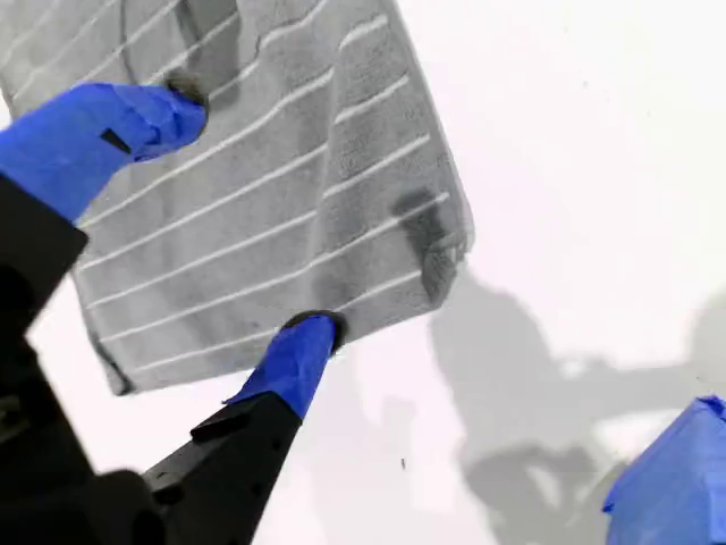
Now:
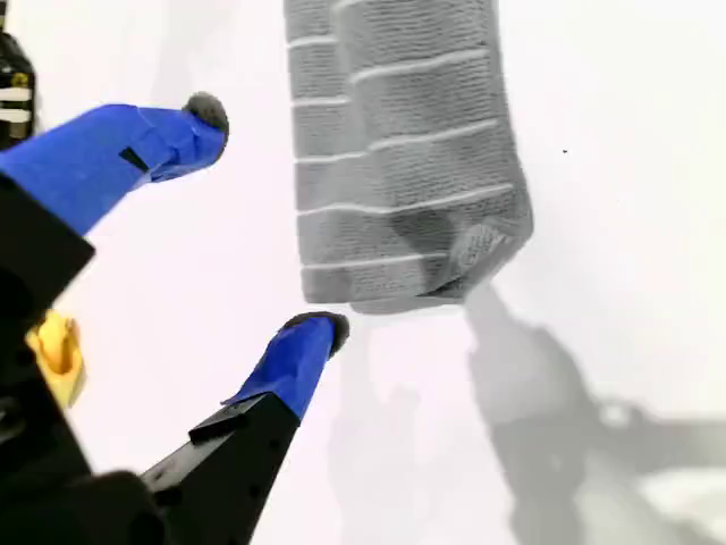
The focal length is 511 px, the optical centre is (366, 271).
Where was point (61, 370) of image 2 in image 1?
out of view
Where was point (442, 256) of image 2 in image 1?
moved
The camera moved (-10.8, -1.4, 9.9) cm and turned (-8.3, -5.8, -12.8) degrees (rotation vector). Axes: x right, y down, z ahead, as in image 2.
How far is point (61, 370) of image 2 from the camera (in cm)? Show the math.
In image 1: out of view, so can't triangulate
Depth by eye: about 51.5 cm
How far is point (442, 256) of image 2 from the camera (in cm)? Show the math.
In image 1: it moved, so can't triangulate
Depth by eye: about 21.5 cm
